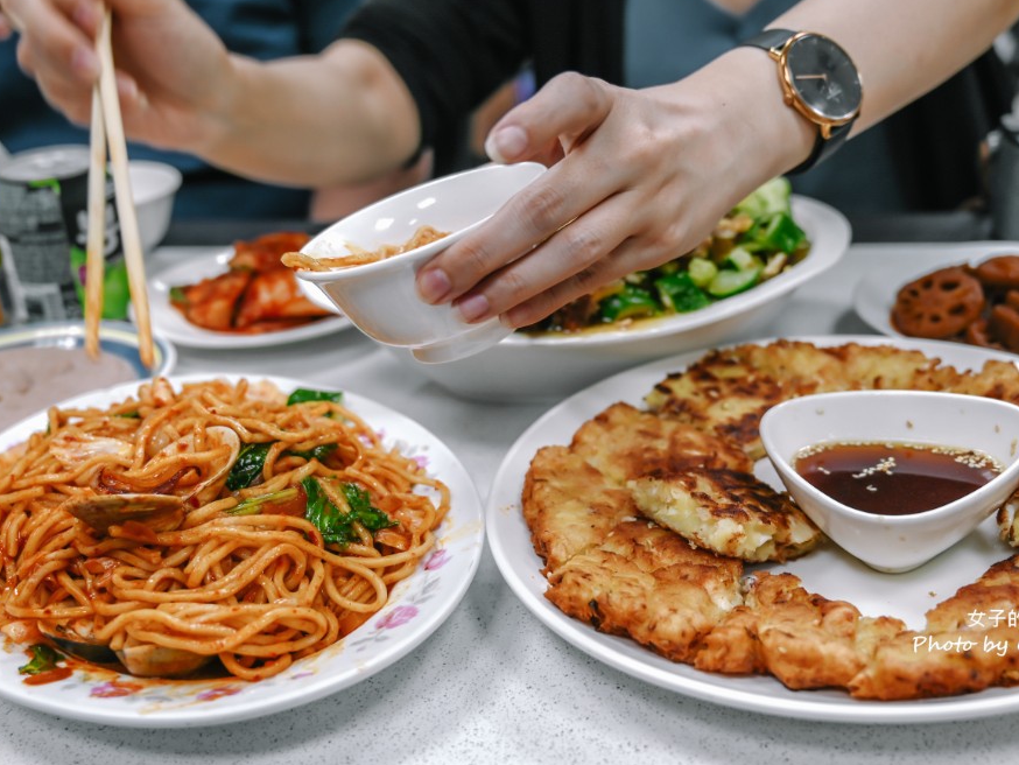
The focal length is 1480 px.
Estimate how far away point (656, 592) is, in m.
0.578
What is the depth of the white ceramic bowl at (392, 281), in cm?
62.6
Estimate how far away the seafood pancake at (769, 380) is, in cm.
73.4
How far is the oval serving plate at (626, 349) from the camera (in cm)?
75.5
